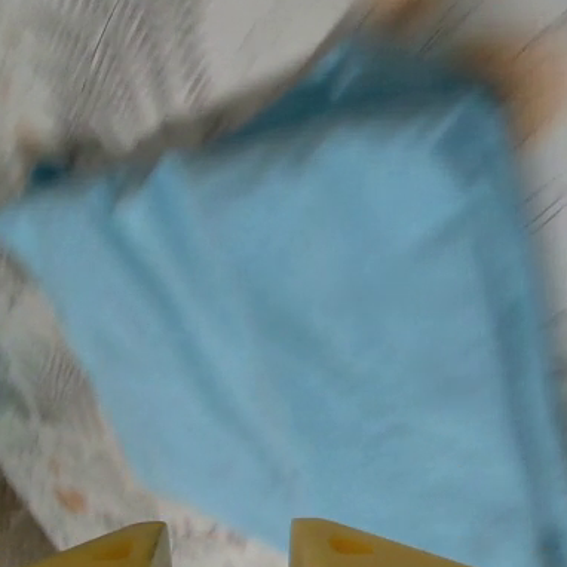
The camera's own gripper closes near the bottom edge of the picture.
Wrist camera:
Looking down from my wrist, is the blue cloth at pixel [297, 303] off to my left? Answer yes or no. no
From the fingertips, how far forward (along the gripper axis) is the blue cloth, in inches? Still 4 inches.
